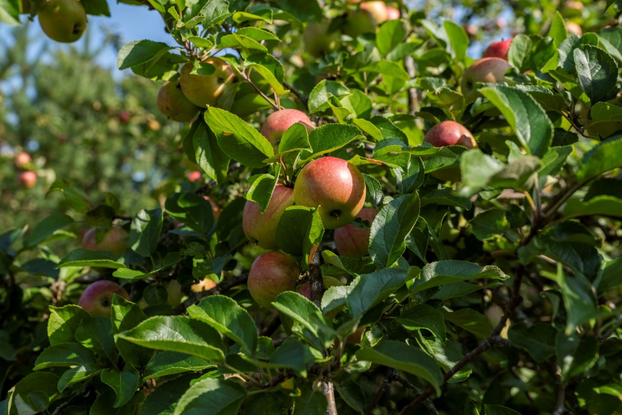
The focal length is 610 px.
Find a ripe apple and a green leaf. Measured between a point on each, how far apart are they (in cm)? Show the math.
Ripe apple: at (331, 190), depth ~ 59.9 cm
Green leaf: at (177, 337), depth ~ 51.0 cm
Difference in the image plane ~ 18.1 cm
Depth difference = 59.9 - 51.0 = 8.9 cm
Straight-line distance = sqrt(difference in the image plane**2 + depth difference**2) = sqrt(18.1**2 + 8.9**2) = 20.2 cm
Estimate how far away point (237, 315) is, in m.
0.53
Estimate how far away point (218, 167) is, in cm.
79.1
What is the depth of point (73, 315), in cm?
68.9
